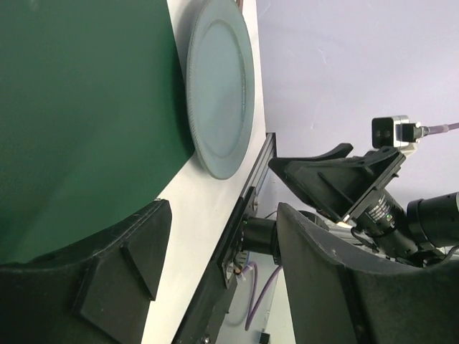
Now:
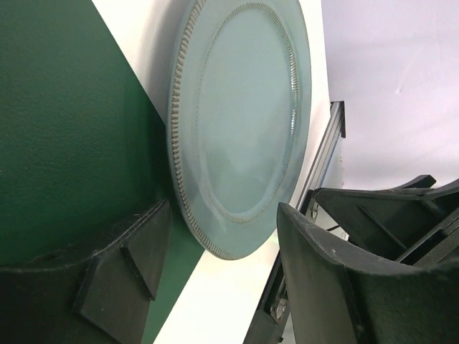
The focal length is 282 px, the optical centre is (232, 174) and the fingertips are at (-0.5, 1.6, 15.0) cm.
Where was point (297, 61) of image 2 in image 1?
[247, 74]
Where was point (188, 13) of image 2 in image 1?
[199, 10]
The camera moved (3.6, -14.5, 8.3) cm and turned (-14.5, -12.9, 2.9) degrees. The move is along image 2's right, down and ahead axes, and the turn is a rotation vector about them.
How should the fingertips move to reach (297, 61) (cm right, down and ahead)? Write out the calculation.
Same point in image 1: (247, 74)
Lens distortion: small
Corrected for the turn = (247, 74) rotated by (14.5, 12.9, -2.9) degrees = (312, -25)
Shift in y = -25 - 61 = -86 px
Pixels from centre = -25 - 174 = -199 px
Depth = (focal length * move down - pixels from centre * move ahead) / shift = (282 * (-14.5) - (-199) * 8.3) / (-86) = (-4089 - (-1651.7)) / (-86) = -2437.3 / (-86) = 28.3 cm
Right of the camera = (x - centre x) * depth / focal length = (297 - 232) * 28.3 / 282 = 6.5 cm
Down from the camera = (y - centre y) * depth / focal length = (61 - 174) * 28.3 / 282 = -11.3 cm
From the fingertips = (right, down, depth) - fingertips = (6.5, -11.3, 28.3) - (-0.5, 1.6, 15.0) = (7.0, -12.9, 13.3) cm
Between the fingers? no
